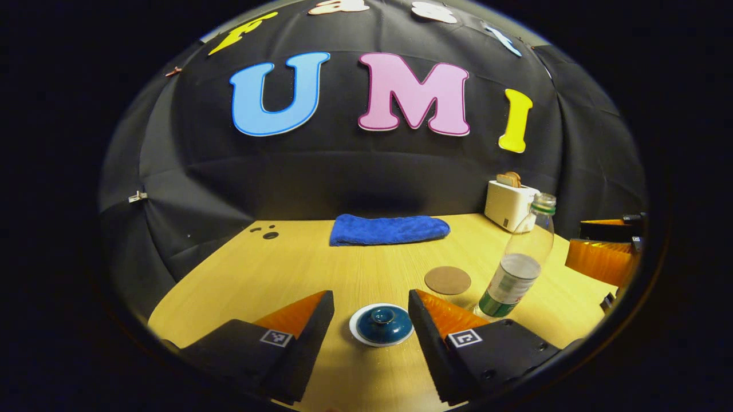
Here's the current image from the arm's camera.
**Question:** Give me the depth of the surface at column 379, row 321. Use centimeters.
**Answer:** ~16.1 cm

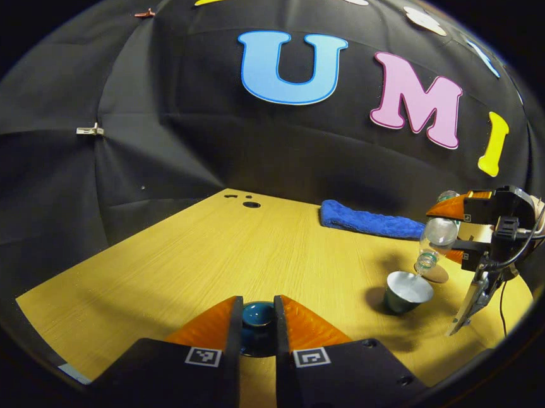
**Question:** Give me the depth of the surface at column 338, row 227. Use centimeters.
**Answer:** ~52.4 cm

